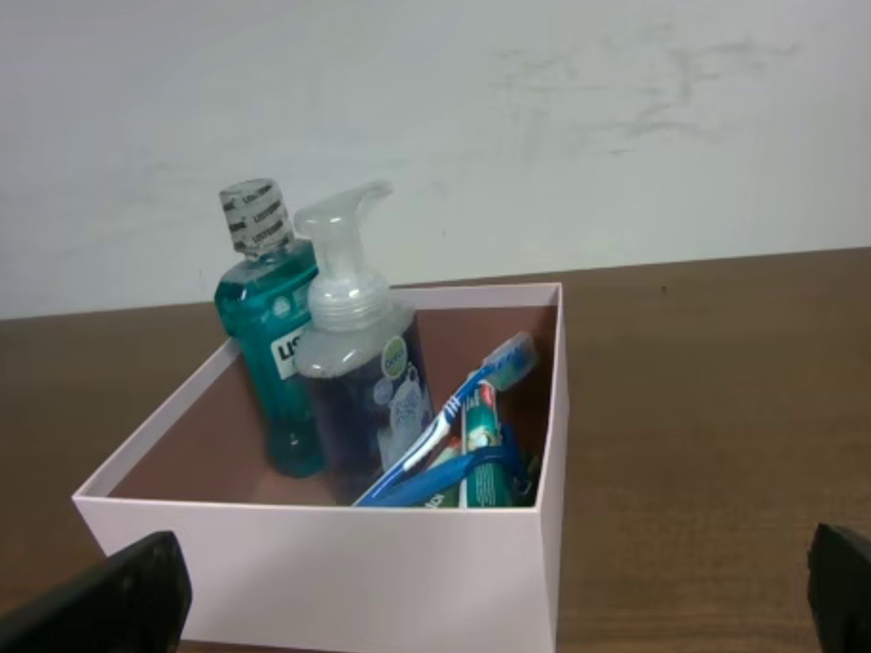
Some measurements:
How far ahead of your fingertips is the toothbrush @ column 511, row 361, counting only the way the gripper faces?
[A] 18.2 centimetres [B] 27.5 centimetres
[B]
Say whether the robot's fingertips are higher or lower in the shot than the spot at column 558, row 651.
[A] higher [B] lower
[A]
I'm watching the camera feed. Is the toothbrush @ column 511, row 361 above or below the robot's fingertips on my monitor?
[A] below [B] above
[B]
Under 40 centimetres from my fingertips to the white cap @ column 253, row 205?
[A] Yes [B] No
[A]
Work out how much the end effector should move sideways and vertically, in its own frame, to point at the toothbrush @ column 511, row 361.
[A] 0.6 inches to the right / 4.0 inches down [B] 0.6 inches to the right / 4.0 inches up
[A]
